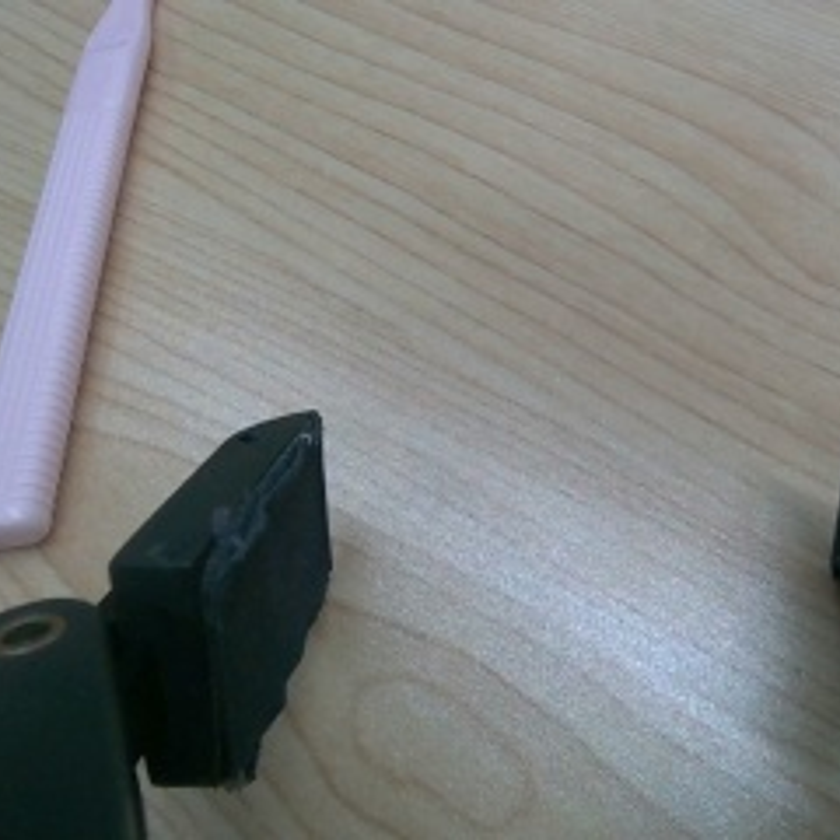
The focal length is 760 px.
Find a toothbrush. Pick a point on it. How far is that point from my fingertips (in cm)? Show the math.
Where the fingertips would meet: at (576, 463), depth ≈ 11.2 cm
Toothbrush: at (5, 505), depth ≈ 10.3 cm
Forward = object depth - fingertip depth = 10.3 - 11.2 = -0.9 cm
Right of the fingertips ≈ -7.9 cm
Down from the fingertips ≈ 0.5 cm
Total distance = sqrt(forward^2 + right^2 + down^2) = sqrt((-0.9)^2 + (-7.9)^2 + 0.5^2) = 8.0 cm
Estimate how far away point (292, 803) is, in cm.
9.2
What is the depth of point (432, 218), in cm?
13.9
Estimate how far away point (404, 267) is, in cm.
13.3
